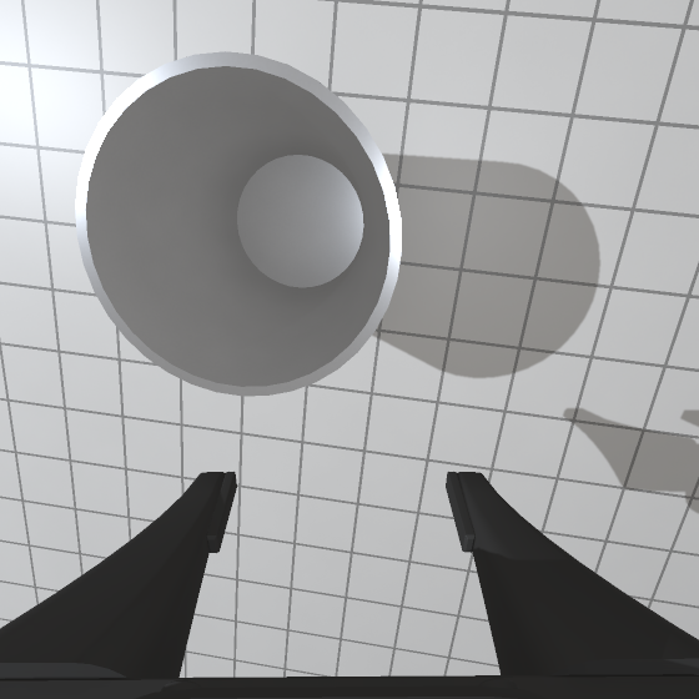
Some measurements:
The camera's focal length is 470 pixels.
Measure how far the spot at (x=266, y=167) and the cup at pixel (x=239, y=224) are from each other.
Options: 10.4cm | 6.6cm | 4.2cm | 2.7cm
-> 2.7cm
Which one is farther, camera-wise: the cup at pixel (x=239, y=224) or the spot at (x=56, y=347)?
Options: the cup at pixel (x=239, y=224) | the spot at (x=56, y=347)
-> the spot at (x=56, y=347)
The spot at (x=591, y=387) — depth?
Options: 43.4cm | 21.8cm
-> 21.8cm
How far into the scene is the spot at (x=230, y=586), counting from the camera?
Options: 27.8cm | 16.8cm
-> 27.8cm
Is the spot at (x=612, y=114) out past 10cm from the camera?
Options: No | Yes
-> Yes
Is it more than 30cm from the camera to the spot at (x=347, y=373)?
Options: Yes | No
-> No
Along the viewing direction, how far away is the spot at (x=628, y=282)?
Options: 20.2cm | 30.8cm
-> 20.2cm
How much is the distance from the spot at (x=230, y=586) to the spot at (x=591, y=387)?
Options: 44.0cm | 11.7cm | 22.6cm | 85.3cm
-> 22.6cm
